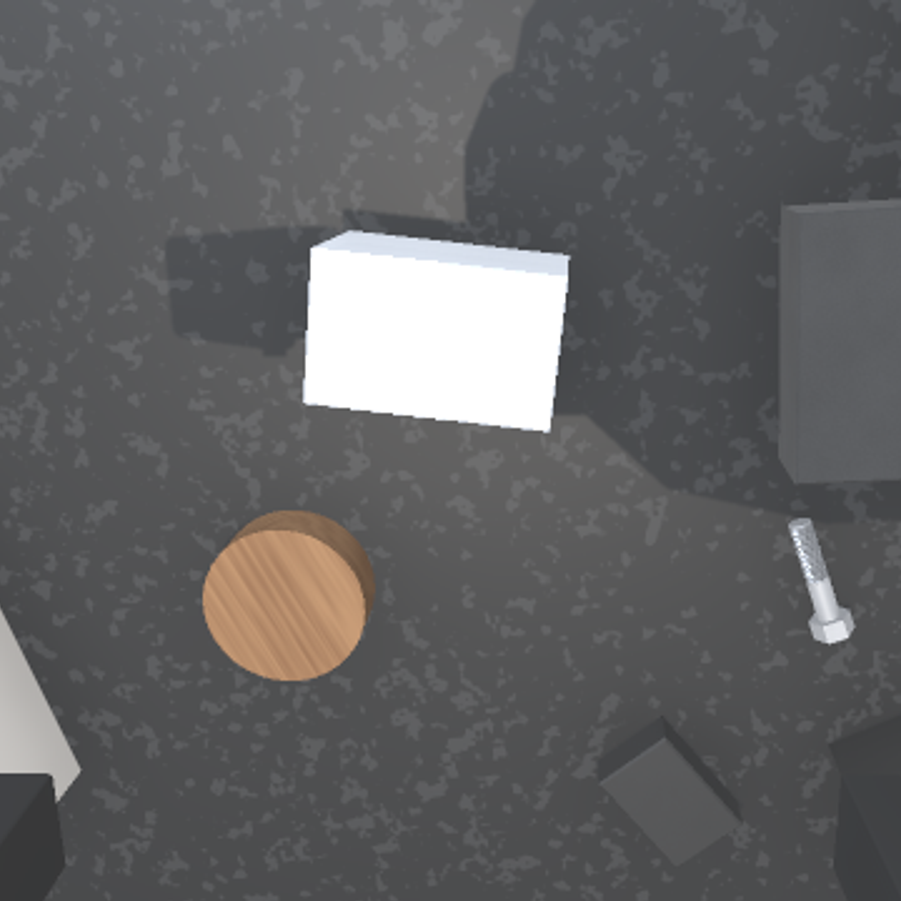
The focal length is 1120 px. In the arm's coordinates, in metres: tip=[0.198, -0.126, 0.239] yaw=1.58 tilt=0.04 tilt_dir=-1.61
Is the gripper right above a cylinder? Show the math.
Cylinder: pixel (289, 596)
Spot straight below the gripper: (520, 417)
Gap right in the picture ≈ -0.082 m
Gap up in the picture ≈ -0.072 m
Picture right, in the arm's axes = (cos(yaw), sin(yaw)) = (cos(1.58), sin(1.58)) = (-0.009, 1.000)
Picture up, in the arm's axes = (-sin(yaw), cos(yaw)) = (-1.000, -0.009)
Move = gap right · picture right + gap up · picture up = -0.082 · (-0.009, 1.000) + (-0.072) · (-1.000, -0.009) = (0.073, -0.081) m
Target = tip + move = (0.198, -0.126) + (0.073, -0.081) = (0.271, -0.207) m
Distance to move = √(0.073² + (-0.081)²) = 0.109 m
Lined up (within 0.02 m)? 0.109 ≥ 0.02, so no
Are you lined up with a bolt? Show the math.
Bolt: pixel (819, 586)
Spot straight below the gripper: (520, 417)
Gap right in the picture ≈ 0.099 m
Gap up in the picture ≈ -0.071 m
Picture right, in the arm's axes = (cos(yaw), sin(yaw)) = (cos(1.58), sin(1.58)) = (-0.009, 1.000)
Picture up, in the arm's axes = (-sin(yaw), cos(yaw)) = (-1.000, -0.009)
Move = gap right · picture right + gap up · picture up = 0.099 · (-0.009, 1.000) + (-0.071) · (-1.000, -0.009) = (0.070, 0.100) m
Target = tip + move = (0.198, -0.126) + (0.070, 0.100) = (0.268, -0.026) m
Distance to move = √(0.070² + 0.100²) = 0.122 m
Lined up (within 0.02 m)? 0.122 ≥ 0.02, so no
